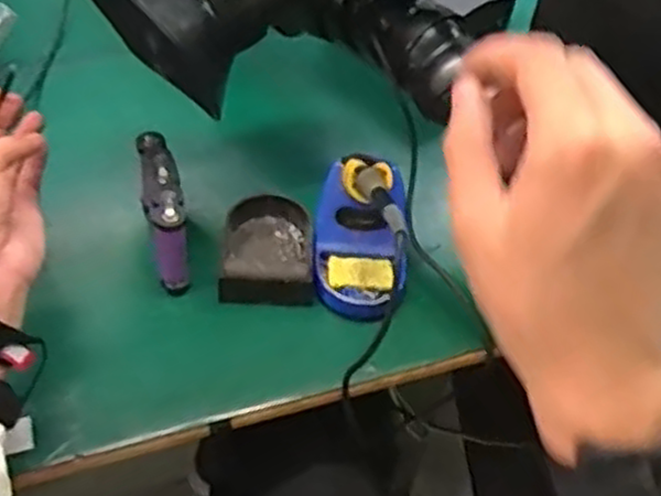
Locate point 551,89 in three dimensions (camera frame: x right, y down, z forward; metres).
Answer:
(0.080, -0.057, 0.288)

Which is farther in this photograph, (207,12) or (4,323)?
(207,12)

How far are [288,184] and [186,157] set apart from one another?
0.109 metres

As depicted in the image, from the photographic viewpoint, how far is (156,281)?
0.667 m

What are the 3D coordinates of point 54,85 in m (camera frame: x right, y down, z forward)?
(-0.315, -0.185, 0.905)

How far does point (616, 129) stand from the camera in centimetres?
27.3

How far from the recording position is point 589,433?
28.0cm

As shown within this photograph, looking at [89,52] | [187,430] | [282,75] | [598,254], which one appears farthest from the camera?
[89,52]

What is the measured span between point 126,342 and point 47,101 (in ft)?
1.250

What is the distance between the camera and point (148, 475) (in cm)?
121.0

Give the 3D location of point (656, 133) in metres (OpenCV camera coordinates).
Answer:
(0.114, -0.040, 0.278)

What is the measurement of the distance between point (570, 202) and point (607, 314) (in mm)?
43

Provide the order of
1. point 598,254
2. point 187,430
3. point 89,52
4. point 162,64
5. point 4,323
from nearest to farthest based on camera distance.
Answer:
point 598,254 → point 4,323 → point 187,430 → point 162,64 → point 89,52

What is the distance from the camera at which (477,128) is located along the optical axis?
12.23 inches

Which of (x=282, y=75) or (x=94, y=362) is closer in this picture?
(x=94, y=362)

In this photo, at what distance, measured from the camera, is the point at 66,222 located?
796mm

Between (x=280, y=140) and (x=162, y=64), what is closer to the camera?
(x=162, y=64)

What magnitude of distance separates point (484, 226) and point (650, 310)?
0.066m

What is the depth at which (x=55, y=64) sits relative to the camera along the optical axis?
35.91 inches

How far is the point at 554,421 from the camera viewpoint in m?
0.285

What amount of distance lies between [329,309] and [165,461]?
0.667m

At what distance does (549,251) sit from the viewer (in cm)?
27.6

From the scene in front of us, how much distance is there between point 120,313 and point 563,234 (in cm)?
46.5
